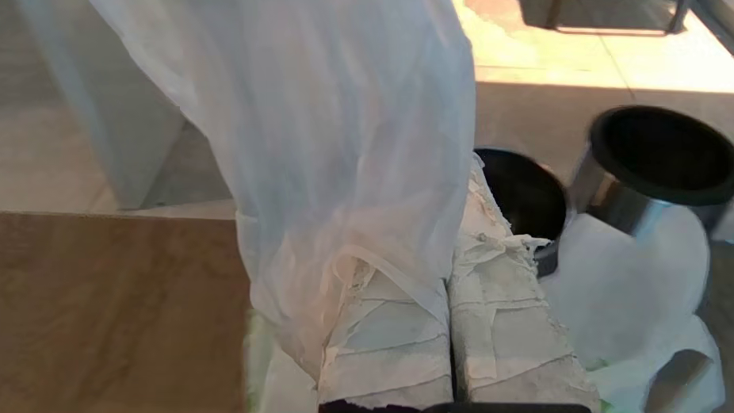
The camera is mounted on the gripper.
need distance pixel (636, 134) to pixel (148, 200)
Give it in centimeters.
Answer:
89.7 centimeters
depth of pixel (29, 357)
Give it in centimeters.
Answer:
81.1 centimeters
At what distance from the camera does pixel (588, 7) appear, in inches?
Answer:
66.6 inches
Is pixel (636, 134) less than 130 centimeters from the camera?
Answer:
yep
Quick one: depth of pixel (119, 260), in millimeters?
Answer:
941 millimeters
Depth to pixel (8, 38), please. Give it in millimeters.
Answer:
1515 millimeters
